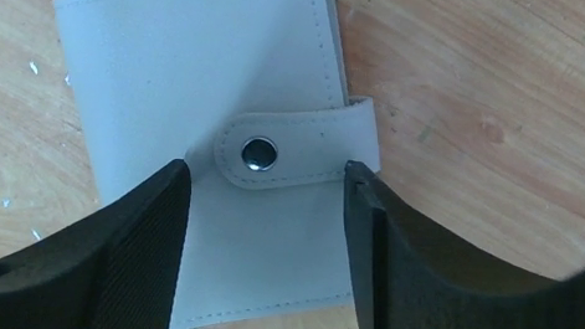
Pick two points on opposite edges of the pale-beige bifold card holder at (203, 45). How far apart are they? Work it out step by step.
Actual span ≈ 8.4 cm
Opposite edges: (93, 173), (372, 112)
Apparent span = sqrt((372 - 93)^2 + (173 - 112)^2) = 286 px
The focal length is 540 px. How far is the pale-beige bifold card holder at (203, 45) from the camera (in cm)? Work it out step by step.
Depth = focal length * actual span / apparent span = 540 * 8.4 / 286 = 15.9 cm
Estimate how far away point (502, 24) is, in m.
0.158
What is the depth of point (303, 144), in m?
0.153
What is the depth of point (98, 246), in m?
0.085
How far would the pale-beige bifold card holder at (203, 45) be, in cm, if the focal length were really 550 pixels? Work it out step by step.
Depth = focal length * actual span / apparent span = 550 * 8.4 / 286 = 16.2 cm
